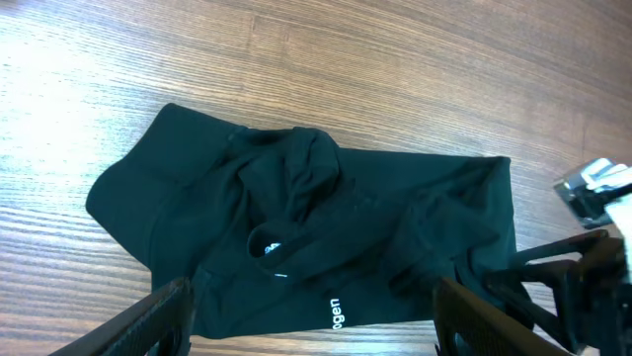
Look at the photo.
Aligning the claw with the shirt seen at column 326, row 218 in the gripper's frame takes 0.009 metres right and 0.082 metres down.
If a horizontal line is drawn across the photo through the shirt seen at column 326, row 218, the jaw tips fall below it.
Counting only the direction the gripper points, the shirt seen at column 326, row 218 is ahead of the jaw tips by 0.165 metres.
